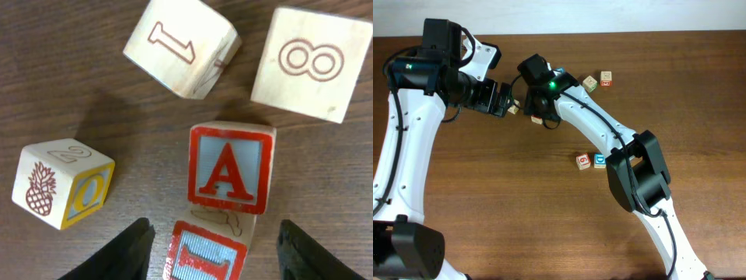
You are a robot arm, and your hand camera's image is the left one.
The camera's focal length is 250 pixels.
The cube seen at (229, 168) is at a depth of 8.9 centimeters.
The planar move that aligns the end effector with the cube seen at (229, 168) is 0.6 centimeters right and 2.5 centimeters up.
